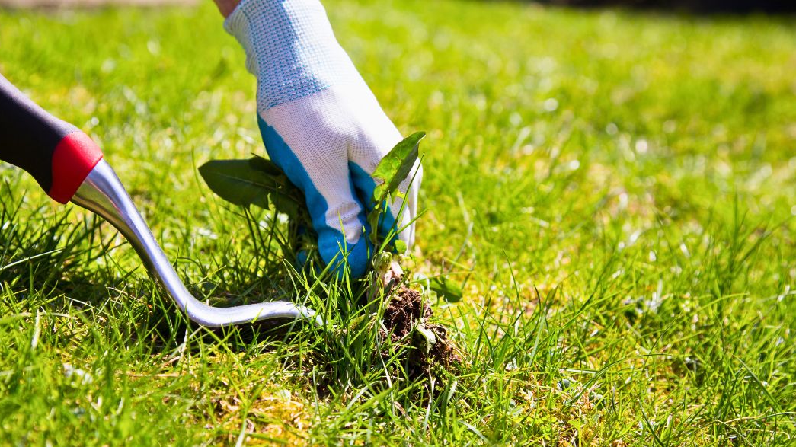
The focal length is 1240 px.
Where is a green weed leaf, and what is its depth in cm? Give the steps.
Pixel: (252, 184)
Endpoints: (198, 168), (303, 200)
Span in pixels = √((303 − 198)² + (200 − 168)²) = 110 px
Real span ≈ 8.0 cm
Distance from the camera = focal length × real span ÷ span in pixels = 1240 × 8.0 ÷ 110 = 90.2 cm
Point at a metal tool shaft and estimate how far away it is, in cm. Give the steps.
Pixel: (156, 260)
Endpoints: (81, 186), (321, 324)
Span in pixels = √((321 − 81)² + (324 − 186)²) = 277 px
Real span ≈ 17.9 cm
Distance from the camera = focal length × real span ÷ span in pixels = 1240 × 17.9 ÷ 277 = 80.1 cm
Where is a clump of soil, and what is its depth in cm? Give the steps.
Pixel: (414, 333)
Endpoints: (391, 291), (437, 366)
Span in pixels = √((437 − 391)² + (366 − 291)²) = 88 px
Real span ≈ 6.0 cm
Distance from the camera = focal length × real span ÷ span in pixels = 1240 × 6.0 ÷ 88 = 84.5 cm
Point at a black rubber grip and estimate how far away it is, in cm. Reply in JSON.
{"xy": [5, 115], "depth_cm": 79.2}
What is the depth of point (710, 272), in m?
1.00
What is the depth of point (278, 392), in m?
0.80
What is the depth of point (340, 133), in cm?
85.7
